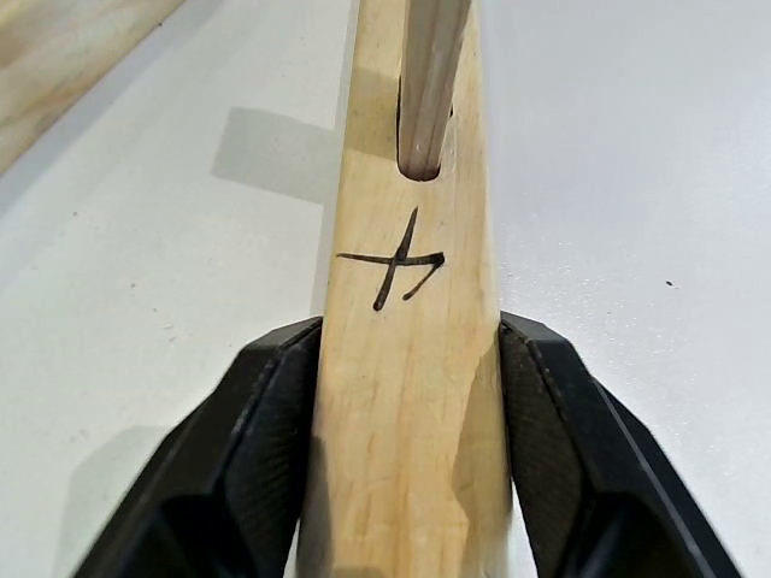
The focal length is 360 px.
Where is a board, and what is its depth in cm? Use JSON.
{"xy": [407, 496], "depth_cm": 7.3}
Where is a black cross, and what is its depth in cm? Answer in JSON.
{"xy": [400, 259], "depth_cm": 9.4}
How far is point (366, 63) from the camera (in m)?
0.12
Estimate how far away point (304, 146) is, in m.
0.14
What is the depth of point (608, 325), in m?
0.12
